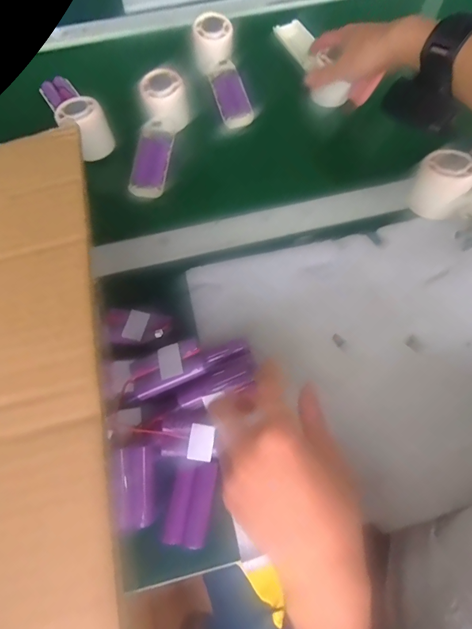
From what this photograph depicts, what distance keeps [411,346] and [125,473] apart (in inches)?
11.60

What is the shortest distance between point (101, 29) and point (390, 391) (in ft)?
2.245

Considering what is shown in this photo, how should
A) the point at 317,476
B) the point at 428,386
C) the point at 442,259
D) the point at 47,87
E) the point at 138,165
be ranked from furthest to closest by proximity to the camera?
the point at 47,87 > the point at 138,165 > the point at 442,259 > the point at 428,386 > the point at 317,476

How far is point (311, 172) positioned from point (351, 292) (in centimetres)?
28.4

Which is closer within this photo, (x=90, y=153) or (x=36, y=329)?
(x=36, y=329)

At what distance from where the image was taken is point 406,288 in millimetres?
370

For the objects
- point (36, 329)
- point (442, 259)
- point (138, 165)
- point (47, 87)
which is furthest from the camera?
point (47, 87)

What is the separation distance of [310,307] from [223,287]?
9.4cm

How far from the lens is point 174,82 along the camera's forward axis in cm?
43.5

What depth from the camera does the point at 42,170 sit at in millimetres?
223

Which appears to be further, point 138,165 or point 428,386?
point 138,165

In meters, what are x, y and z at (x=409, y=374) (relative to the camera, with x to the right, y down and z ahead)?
(0.169, 0.059, 0.337)

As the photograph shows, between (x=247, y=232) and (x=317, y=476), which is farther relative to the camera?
(x=247, y=232)

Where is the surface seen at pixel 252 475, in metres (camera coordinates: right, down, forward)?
(0.010, 0.098, 0.209)

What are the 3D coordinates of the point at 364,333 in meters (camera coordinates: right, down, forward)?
(0.132, 0.020, 0.354)

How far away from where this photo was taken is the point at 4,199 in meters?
0.218

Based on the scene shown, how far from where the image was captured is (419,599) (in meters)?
0.241

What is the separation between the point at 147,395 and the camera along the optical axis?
0.306 m

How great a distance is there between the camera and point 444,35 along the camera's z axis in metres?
0.309

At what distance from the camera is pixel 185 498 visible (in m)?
0.296

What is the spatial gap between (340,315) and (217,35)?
16.40 inches

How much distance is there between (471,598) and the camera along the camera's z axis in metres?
0.212

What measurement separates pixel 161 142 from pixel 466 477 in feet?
1.568
